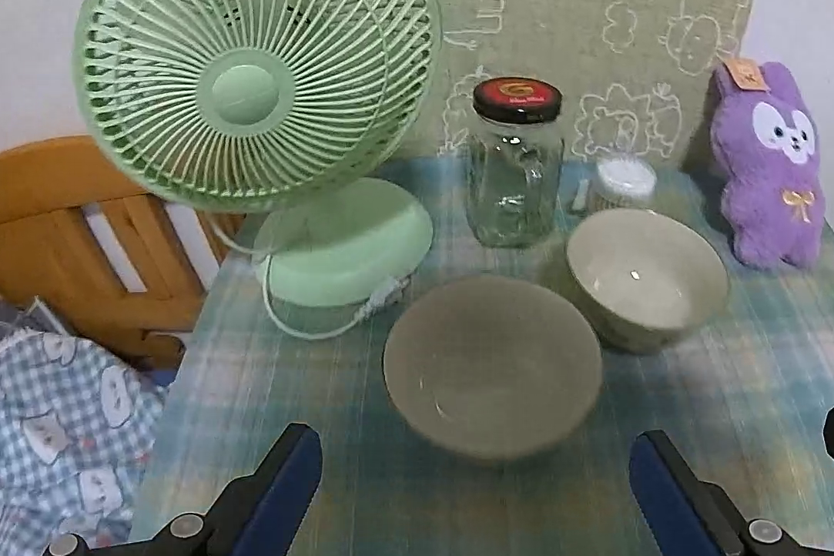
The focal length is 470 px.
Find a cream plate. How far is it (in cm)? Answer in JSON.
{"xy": [491, 365], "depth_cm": 30.7}
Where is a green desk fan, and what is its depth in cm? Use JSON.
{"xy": [260, 35], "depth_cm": 18.4}
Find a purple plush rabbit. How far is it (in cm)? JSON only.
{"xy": [765, 142], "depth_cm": 38.0}
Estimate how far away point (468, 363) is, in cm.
30.5
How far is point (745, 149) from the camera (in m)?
0.393
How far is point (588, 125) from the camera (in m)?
0.482
